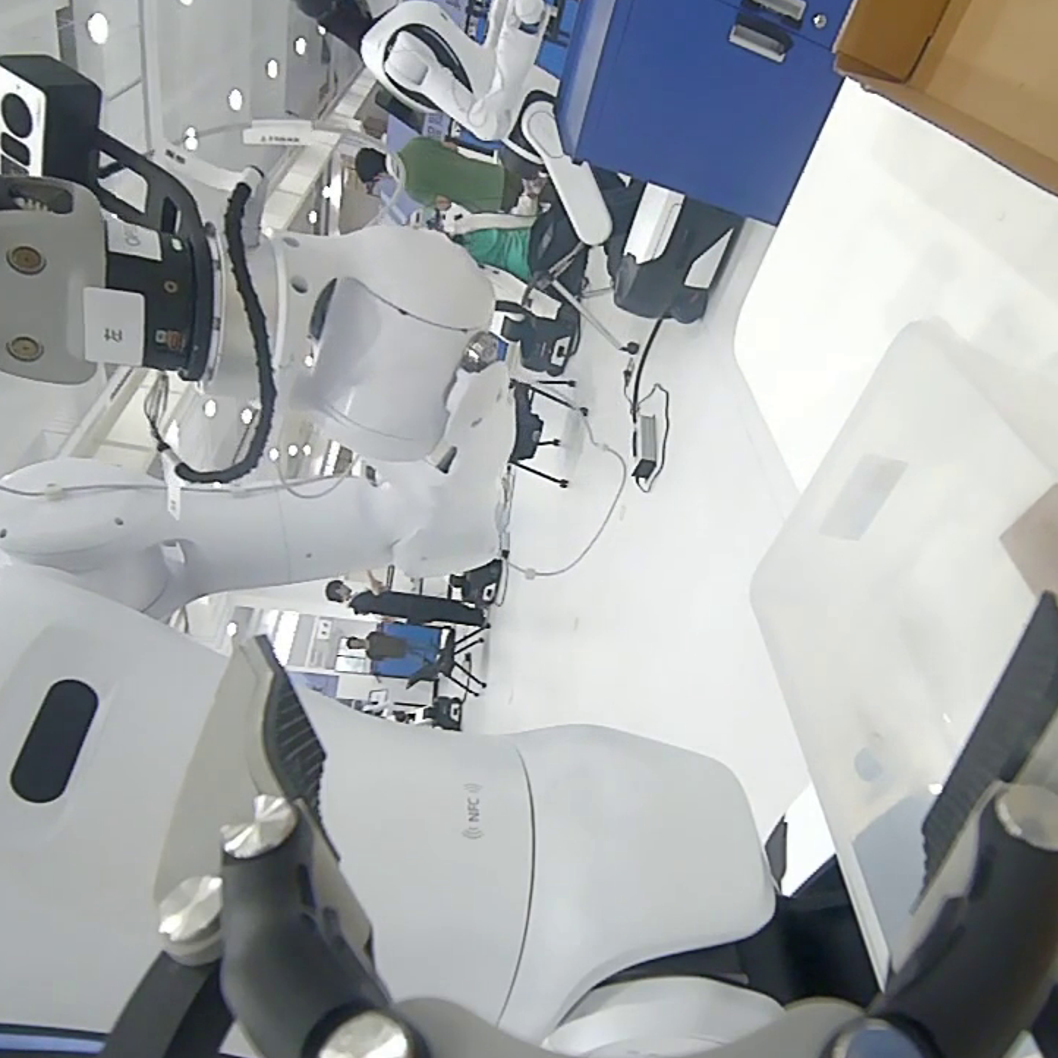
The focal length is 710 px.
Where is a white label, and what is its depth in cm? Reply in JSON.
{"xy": [113, 314], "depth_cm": 26.3}
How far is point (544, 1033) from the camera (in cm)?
45.9
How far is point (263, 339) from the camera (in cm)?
29.0
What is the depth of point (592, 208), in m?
2.198
